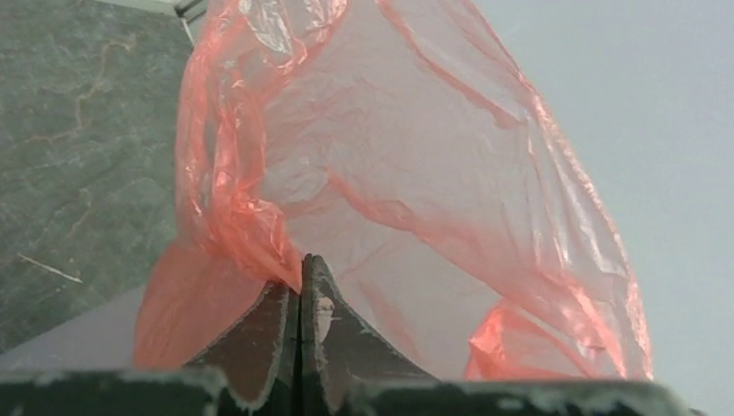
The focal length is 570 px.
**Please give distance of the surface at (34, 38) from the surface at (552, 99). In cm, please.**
60.9 cm.

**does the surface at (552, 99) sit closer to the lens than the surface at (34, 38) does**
No.

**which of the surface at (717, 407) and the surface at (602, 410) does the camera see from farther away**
The surface at (717, 407).

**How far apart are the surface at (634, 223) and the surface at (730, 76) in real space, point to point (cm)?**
19.1 cm.

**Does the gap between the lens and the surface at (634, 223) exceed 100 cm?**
No.

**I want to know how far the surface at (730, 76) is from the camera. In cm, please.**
66.3 cm.

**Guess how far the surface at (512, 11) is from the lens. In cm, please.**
72.6 cm.

